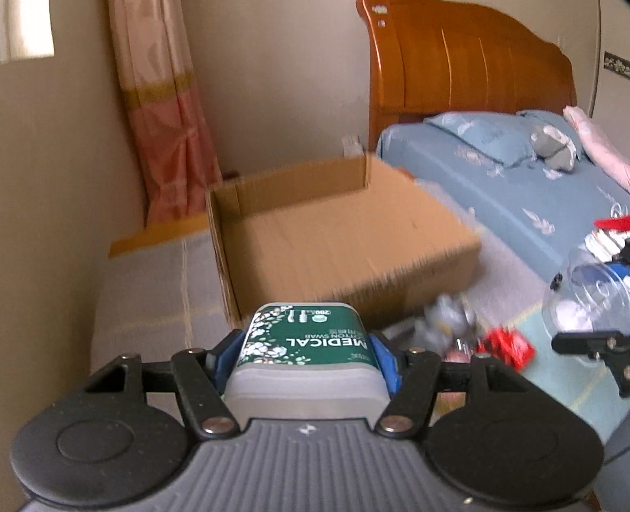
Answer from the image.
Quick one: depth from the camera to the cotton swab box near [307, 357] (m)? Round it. 0.11 m
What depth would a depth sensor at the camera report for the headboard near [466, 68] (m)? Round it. 1.07 m
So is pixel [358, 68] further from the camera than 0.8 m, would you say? yes
